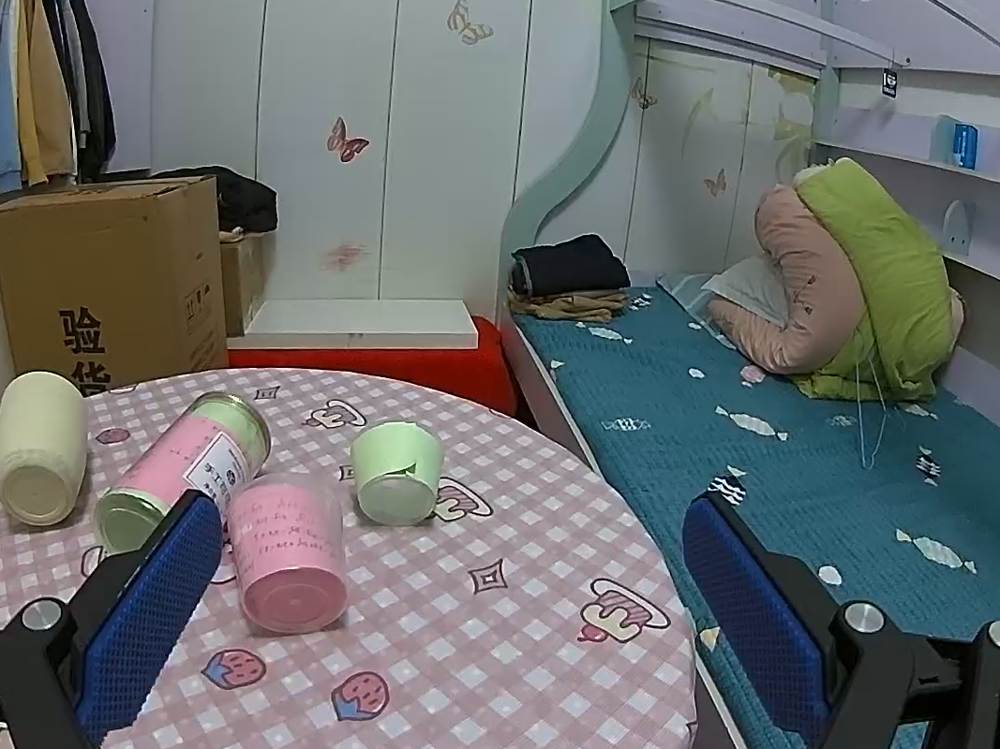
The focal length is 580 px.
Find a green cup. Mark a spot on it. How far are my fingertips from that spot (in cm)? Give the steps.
Where the fingertips would meet: at (452, 495), depth ≈ 12.9 cm
Green cup: at (398, 459), depth ≈ 35.2 cm
Forward = object depth - fingertip depth = 35.2 - 12.9 = 22.3 cm
Right of the fingertips ≈ -3.1 cm
Down from the fingertips ≈ 4.0 cm
Distance = √(forward² + right² + down²) = √(22.3² + (-3.1)² + 4.0²) = 22.9 cm
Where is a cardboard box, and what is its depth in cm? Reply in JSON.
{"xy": [111, 294], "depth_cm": 100.4}
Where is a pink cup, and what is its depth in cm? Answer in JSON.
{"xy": [284, 518], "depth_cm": 28.5}
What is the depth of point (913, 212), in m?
1.301
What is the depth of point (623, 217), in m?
1.798
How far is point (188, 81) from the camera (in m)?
1.501
